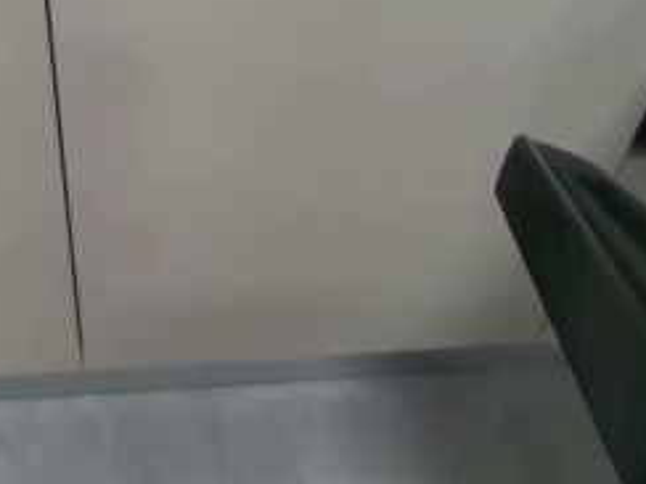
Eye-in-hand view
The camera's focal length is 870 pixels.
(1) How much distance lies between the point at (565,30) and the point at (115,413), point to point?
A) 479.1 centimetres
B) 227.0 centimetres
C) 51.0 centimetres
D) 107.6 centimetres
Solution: C
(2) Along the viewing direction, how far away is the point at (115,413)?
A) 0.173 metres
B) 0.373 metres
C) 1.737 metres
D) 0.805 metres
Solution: D
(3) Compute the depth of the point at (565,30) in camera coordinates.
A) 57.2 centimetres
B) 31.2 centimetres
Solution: A
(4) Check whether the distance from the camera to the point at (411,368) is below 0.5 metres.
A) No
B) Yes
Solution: A
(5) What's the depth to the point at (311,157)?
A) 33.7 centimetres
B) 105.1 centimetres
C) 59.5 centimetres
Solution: C
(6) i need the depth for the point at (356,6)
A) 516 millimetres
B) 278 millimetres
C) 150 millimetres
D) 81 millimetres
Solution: A
